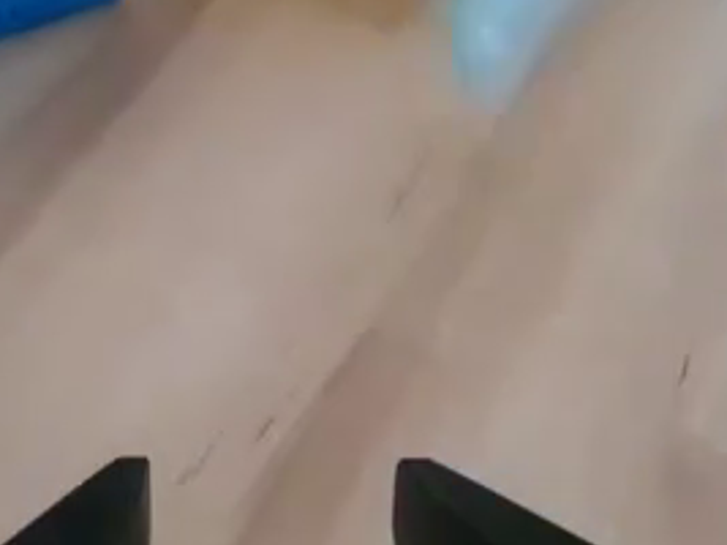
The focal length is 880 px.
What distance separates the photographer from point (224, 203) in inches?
11.39

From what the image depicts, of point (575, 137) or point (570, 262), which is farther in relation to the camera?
point (575, 137)

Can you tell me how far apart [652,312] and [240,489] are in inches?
5.54

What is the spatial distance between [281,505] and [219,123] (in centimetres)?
13.3

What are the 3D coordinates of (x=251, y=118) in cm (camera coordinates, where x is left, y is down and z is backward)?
(3.9, -5.3, -30.7)

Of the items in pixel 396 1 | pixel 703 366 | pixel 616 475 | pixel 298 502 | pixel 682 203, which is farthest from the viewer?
pixel 396 1

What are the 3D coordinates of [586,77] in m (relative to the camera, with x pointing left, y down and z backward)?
(-0.076, -0.067, -0.336)

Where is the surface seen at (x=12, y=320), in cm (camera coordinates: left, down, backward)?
(10.8, 1.4, -25.8)

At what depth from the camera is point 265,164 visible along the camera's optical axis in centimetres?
29.9

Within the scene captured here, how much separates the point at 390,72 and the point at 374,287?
0.086 metres

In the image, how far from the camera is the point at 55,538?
0.077 meters

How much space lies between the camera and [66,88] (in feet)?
0.990

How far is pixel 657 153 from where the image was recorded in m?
0.325

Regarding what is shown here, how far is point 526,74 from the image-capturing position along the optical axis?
0.333m

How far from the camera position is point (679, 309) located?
0.297 m

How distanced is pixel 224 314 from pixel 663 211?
14.9 cm

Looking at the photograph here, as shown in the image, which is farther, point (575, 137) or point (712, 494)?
point (575, 137)

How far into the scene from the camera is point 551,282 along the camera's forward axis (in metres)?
0.295

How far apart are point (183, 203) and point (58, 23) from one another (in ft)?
0.294

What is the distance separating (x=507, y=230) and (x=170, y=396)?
12.3 centimetres

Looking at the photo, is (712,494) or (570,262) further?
(570,262)

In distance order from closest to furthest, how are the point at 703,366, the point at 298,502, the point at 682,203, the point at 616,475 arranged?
the point at 298,502 → the point at 616,475 → the point at 703,366 → the point at 682,203

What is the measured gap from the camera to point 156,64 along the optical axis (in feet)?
1.023
